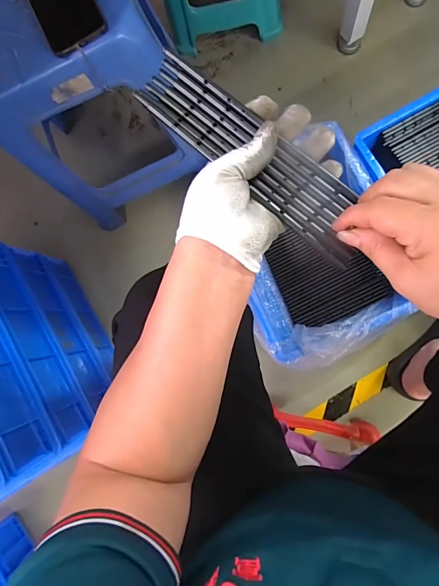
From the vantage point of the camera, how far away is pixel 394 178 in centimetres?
23.0

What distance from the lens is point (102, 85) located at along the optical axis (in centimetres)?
47.2

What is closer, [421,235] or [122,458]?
[421,235]

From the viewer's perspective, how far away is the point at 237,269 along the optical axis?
0.256 m

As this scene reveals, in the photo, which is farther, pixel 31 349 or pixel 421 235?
pixel 31 349

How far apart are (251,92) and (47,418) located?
805 millimetres

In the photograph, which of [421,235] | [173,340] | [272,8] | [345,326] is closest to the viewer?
[421,235]

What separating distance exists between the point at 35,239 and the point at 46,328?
383 millimetres

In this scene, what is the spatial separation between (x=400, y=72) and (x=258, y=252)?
2.741ft

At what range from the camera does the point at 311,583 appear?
0.208m

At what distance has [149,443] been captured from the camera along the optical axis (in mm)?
277

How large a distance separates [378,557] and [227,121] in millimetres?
324

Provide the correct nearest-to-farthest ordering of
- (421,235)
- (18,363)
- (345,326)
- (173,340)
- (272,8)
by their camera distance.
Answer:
(421,235), (173,340), (18,363), (345,326), (272,8)

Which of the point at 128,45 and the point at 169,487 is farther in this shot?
the point at 128,45

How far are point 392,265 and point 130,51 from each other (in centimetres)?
43.5

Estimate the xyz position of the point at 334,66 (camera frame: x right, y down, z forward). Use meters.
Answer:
(0.284, -0.556, 0.798)

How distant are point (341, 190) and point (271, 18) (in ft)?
2.519

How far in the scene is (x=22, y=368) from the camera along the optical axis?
1.825 ft

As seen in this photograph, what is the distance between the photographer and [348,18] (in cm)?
69.5

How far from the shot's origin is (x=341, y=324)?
647 mm

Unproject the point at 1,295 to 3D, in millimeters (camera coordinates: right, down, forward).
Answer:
(-356, 1, 597)

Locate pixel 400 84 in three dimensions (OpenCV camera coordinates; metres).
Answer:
(0.442, -0.507, 0.785)

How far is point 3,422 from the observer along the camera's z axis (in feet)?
1.577
